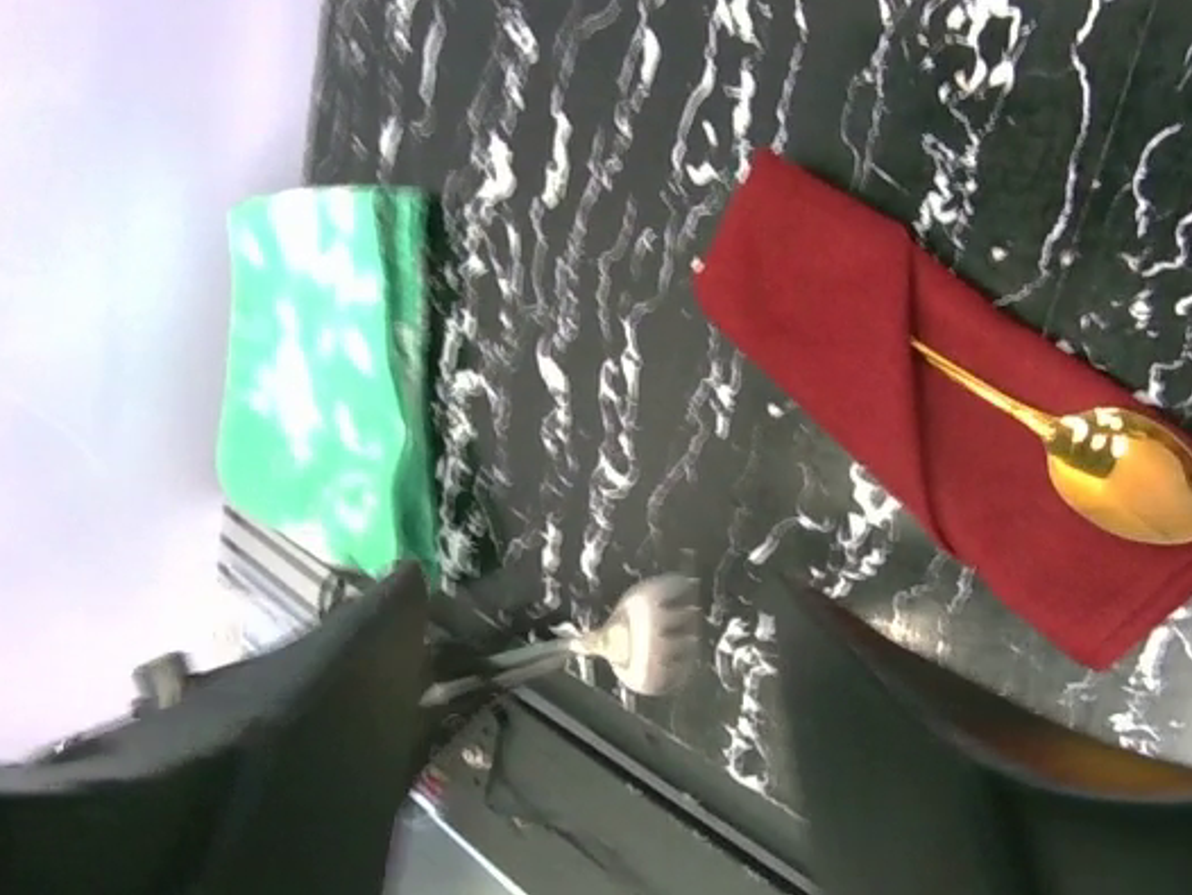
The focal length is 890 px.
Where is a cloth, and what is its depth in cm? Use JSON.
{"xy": [325, 449], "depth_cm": 66.5}
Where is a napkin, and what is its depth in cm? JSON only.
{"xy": [816, 284], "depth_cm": 40.3}
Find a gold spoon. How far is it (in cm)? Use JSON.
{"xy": [1129, 476], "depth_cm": 31.8}
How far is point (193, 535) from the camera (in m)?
0.828
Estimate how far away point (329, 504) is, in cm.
65.8
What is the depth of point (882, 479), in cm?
38.8
